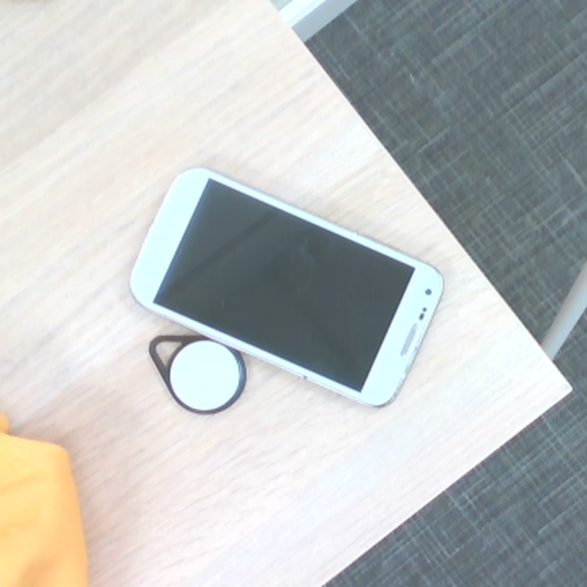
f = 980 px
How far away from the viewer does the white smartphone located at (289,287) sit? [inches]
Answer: Roughly 17.0 in.
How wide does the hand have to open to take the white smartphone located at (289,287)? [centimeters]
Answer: Best guess: 6.6 cm.
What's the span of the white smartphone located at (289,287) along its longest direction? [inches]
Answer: Estimated 5.1 in.
